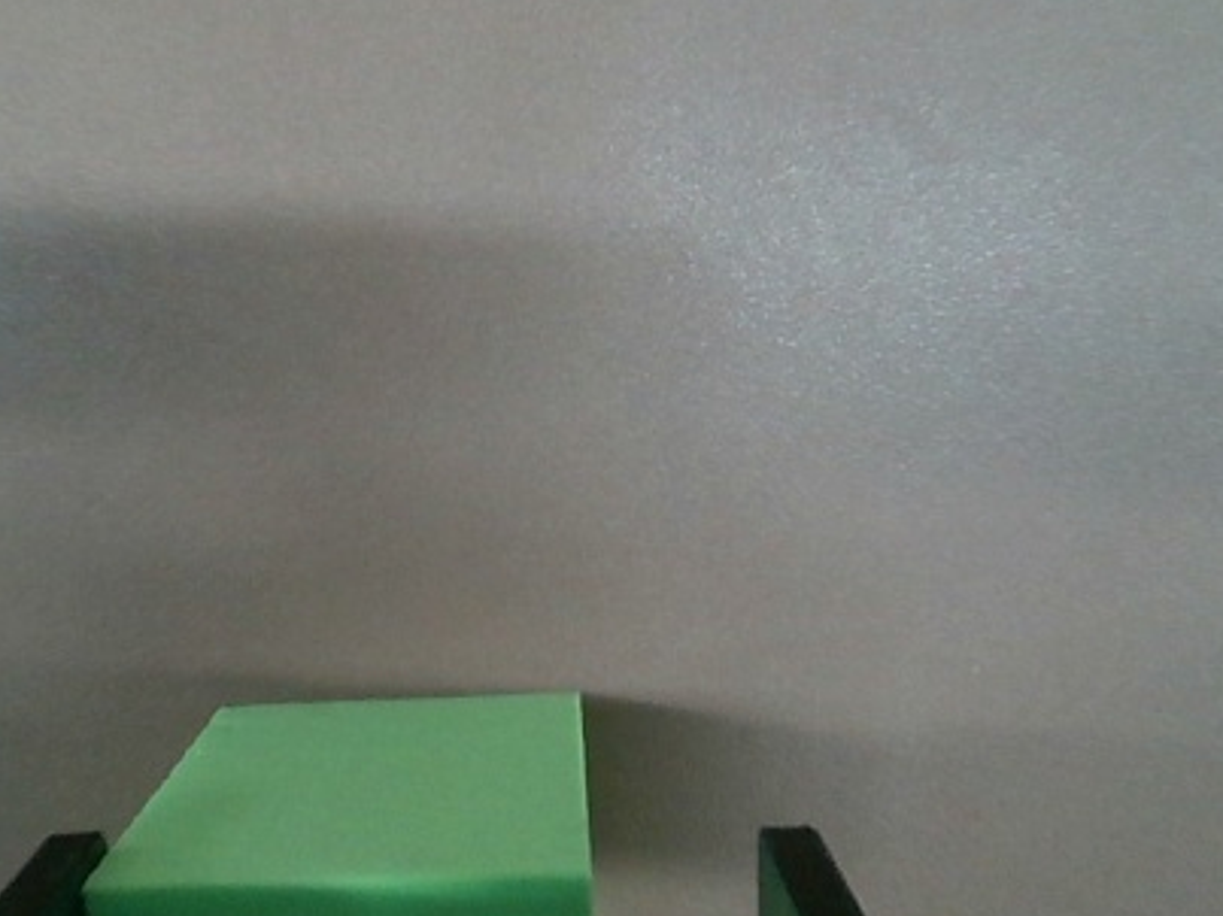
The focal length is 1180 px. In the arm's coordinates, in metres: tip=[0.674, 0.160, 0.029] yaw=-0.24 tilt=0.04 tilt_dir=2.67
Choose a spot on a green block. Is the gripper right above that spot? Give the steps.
Green block: at (356, 911)
Going straight down, the gripper lands at: (436, 853)
Gap right in the image ≈ -0.006 m
Gap up in the image ≈ 0.008 m, after correcting for the viewing angle (in raw pixels, the point is below the landing spot)
Image right, in the arm's axes = (cos(yaw), sin(yaw)) = (cos(-0.24), sin(-0.24)) = (0.971, -0.238)
Image up, in the arm's axes = (-sin(yaw), cos(yaw)) = (0.238, 0.971)
Move = gap right * image right + gap up * image up = -0.006 * (0.971, -0.238) + 0.008 * (0.238, 0.971) = (-0.004, 0.009) m
New position = tip + move = (0.674, 0.160) + (-0.004, 0.009) = (0.670, 0.169) m
Distance to move = sqrt((-0.004)^2 + 0.009^2) = 0.010 m
Lined up (within 0.02 m)? 0.010 < 0.02, so yes
